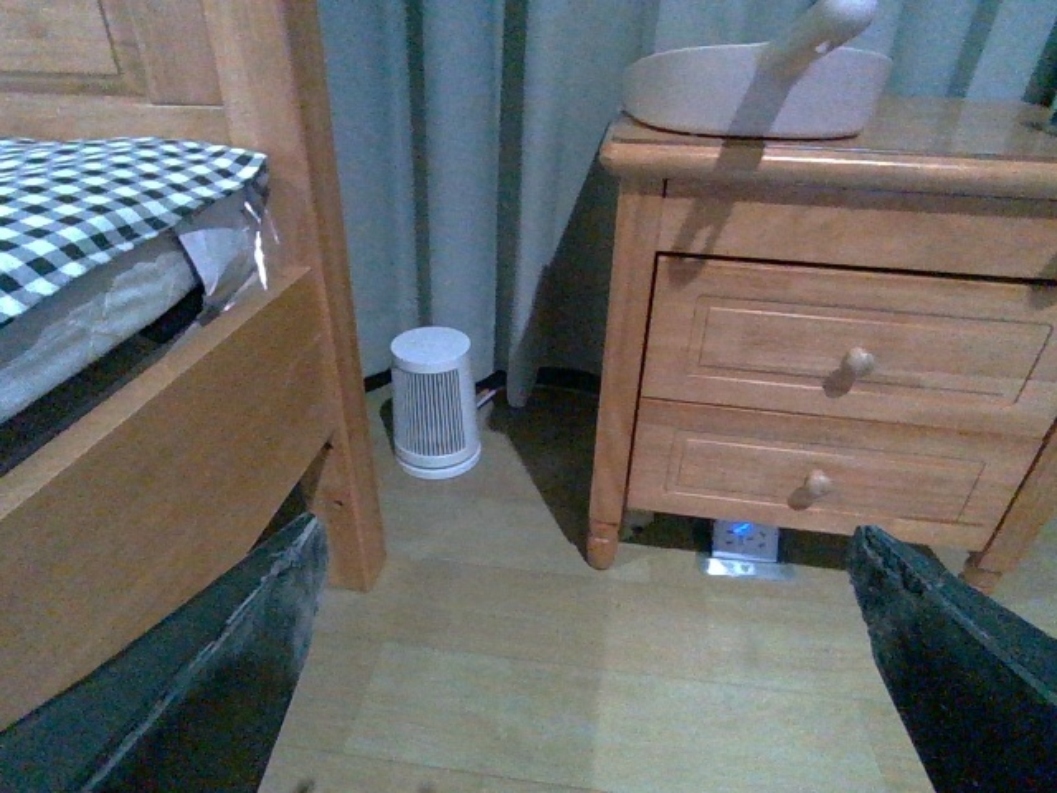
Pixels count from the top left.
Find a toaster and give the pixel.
There isn't a toaster in this view.
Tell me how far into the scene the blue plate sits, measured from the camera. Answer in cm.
I can't find the blue plate in this picture.
Where in the image do you see a lit power strip, and how far from the camera (in cm)?
745,537, 78.1 cm
